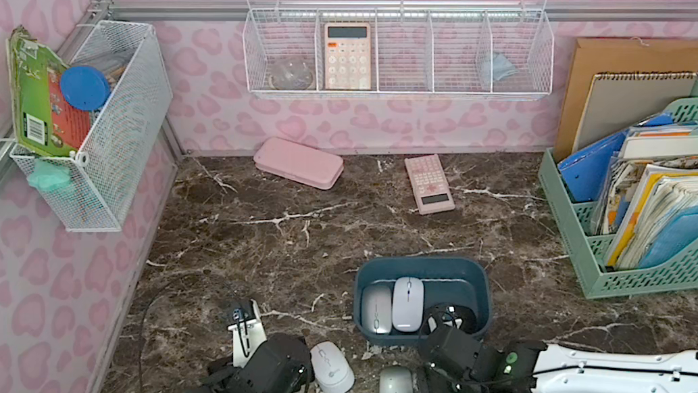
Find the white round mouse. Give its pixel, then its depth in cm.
(334, 375), 86.3 cm
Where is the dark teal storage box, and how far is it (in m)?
(445, 279), 1.006 m
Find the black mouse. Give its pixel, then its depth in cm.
(458, 316), 95.1 cm
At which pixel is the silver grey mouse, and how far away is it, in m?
(396, 385), 0.882 m
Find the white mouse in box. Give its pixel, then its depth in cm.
(407, 293), 95.9 cm
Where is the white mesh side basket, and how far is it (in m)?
(101, 197), 0.754 m
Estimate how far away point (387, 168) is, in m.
1.200
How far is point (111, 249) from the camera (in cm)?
101.2
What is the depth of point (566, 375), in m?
0.557
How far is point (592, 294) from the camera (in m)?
0.964
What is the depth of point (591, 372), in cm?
53.9
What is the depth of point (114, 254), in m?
1.021
